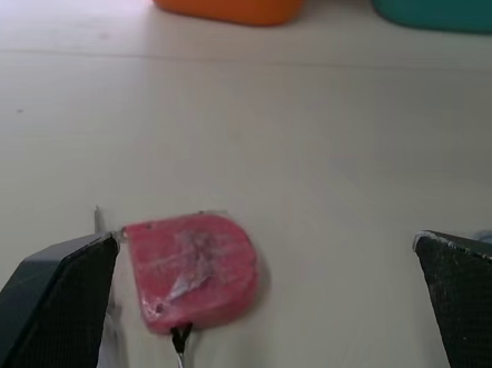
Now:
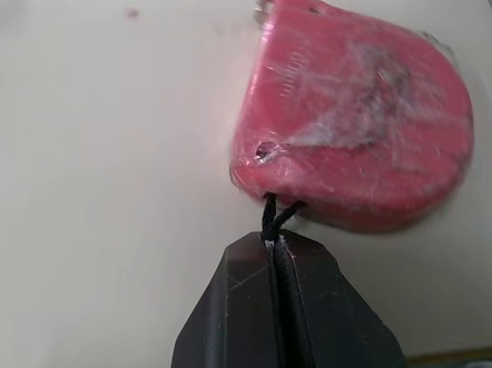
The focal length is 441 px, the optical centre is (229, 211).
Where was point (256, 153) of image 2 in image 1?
moved
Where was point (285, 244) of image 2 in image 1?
on the gripper
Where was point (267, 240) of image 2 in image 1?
on the gripper
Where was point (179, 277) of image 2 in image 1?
out of view
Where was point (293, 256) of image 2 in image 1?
on the gripper
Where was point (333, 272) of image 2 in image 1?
on the gripper
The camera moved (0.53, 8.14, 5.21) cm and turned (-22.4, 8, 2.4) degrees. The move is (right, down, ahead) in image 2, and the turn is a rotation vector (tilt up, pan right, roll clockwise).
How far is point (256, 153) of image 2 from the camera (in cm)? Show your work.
Match in image 1: it moved, so can't triangulate
Depth by eye ≈ 9.6 cm
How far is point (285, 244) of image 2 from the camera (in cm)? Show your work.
Match in image 1: it moves with the camera, so can't triangulate
Depth by eye ≈ 9.1 cm
